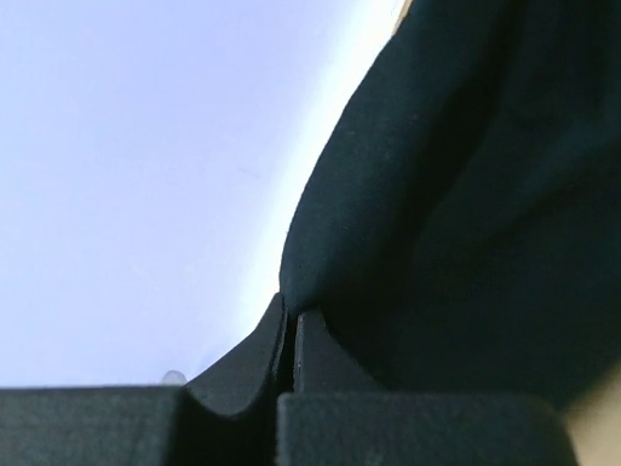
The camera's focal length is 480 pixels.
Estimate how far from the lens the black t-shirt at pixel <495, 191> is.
8.8 in
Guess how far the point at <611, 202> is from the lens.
8.7 in
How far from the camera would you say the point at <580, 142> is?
8.8 in
